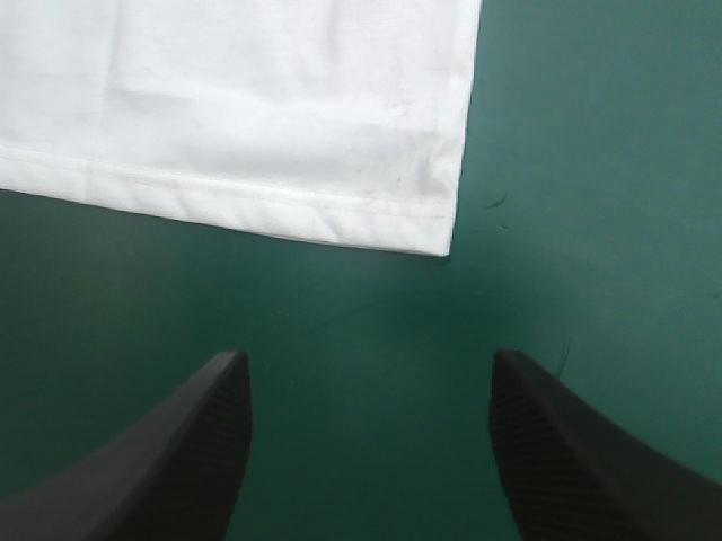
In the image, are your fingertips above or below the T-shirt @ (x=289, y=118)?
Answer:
Below
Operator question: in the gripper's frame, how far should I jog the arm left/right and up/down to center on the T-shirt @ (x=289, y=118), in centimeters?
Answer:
Left 3.2 cm, up 3.9 cm
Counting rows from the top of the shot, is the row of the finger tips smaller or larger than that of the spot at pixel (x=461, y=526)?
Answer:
Smaller
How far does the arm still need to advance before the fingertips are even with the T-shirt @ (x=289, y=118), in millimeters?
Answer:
140 mm
